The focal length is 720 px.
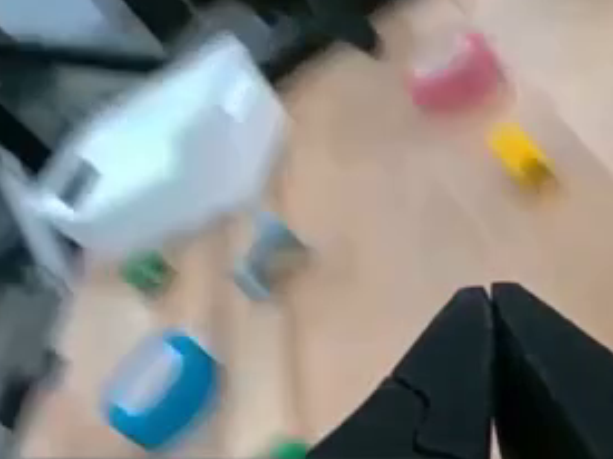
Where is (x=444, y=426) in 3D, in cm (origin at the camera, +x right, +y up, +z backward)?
(1.2, -1.7, -6.3)

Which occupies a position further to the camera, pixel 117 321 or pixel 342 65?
pixel 342 65

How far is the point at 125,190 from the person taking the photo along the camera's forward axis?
1.947ft

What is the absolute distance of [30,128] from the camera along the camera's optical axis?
727 mm

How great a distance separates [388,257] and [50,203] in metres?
0.35

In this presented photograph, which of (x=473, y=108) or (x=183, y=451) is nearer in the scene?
(x=183, y=451)

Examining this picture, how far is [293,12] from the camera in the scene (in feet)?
1.08

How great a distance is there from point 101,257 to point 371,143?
276mm

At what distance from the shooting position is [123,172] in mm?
640

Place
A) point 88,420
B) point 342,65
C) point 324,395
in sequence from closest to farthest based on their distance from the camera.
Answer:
point 324,395 → point 88,420 → point 342,65

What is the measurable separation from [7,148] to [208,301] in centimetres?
33.8

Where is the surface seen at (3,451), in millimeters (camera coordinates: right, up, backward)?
(-205, -152, -538)

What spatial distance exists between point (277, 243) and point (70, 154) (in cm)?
31.9

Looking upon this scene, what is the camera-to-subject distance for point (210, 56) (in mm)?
634

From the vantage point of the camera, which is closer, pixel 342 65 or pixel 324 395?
pixel 324 395

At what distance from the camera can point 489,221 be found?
1.202 ft

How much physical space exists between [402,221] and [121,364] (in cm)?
22.7

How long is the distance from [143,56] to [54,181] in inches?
5.58

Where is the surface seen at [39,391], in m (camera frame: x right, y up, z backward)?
(-0.194, -0.118, -0.572)

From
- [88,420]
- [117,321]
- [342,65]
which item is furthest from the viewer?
[342,65]

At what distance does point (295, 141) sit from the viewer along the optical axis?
60.1 cm

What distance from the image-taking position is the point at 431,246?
15.12 inches

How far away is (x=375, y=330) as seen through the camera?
1.199 ft
